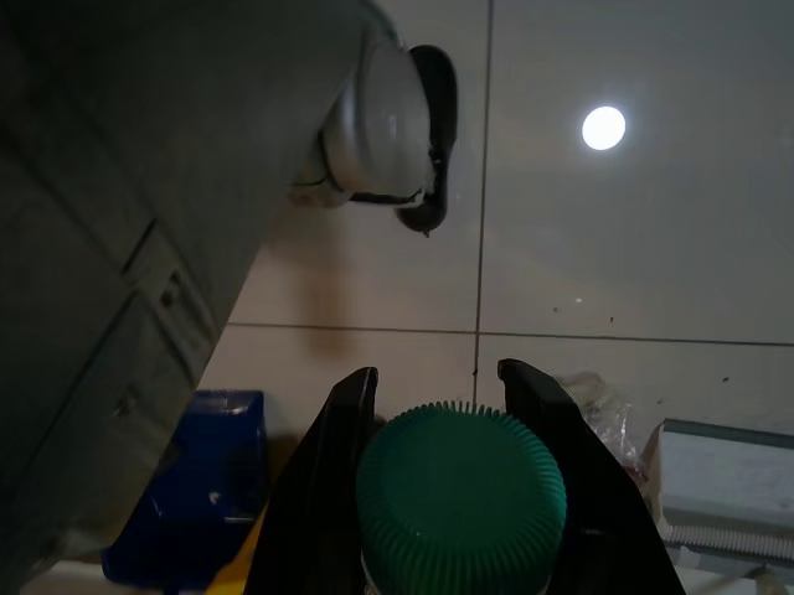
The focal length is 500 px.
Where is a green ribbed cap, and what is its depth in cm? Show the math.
Pixel: (462, 490)
Edges: (357, 498), (565, 498)
Size in pixels = 565 - 357 = 208 px
True size ≈ 2.9 cm
Depth = focal length * true size / size in pixels = 500 * 2.9 / 208 = 7.0 cm
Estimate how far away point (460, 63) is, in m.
0.53
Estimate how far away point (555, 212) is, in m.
0.56
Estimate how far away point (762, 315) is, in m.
0.55
